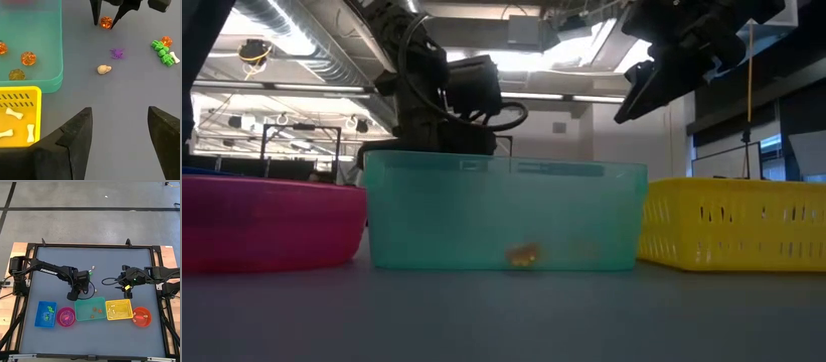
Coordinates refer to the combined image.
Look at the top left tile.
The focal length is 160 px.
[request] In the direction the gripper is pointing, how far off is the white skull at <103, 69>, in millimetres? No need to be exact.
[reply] 174 mm
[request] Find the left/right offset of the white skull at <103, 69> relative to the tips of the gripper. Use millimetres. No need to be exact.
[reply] Left 11 mm
